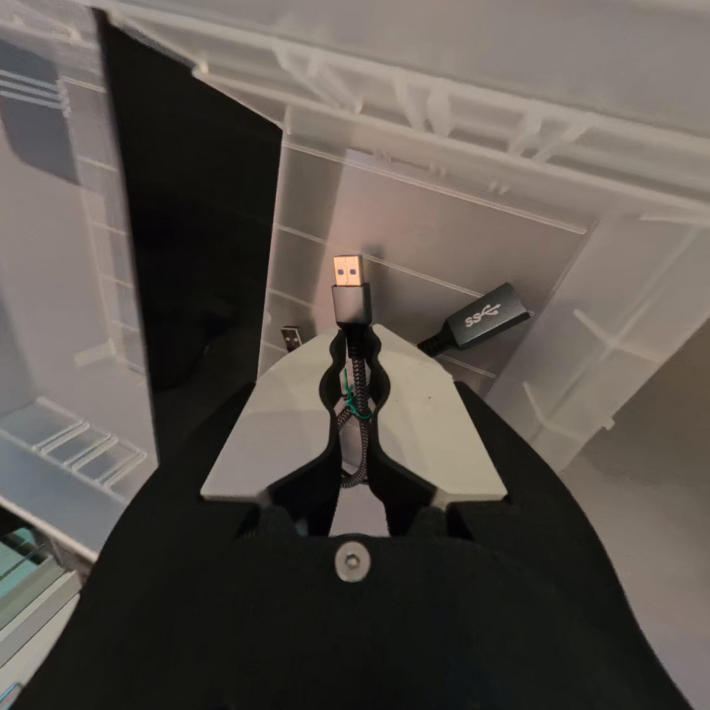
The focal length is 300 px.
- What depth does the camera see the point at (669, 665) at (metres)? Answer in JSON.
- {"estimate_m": 0.192}
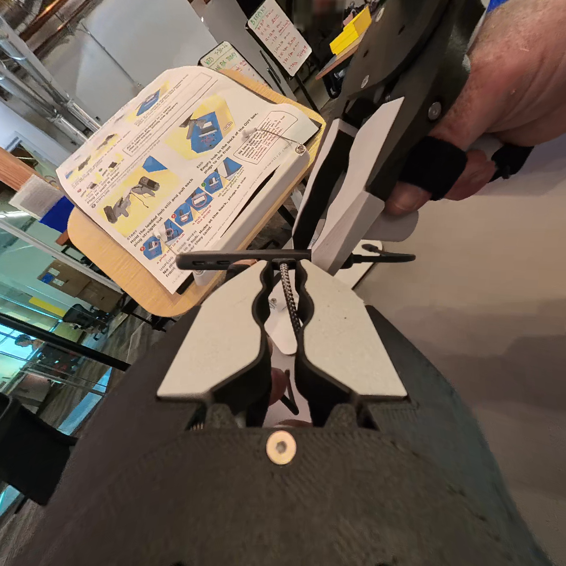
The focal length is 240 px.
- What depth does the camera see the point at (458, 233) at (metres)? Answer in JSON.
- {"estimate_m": 0.287}
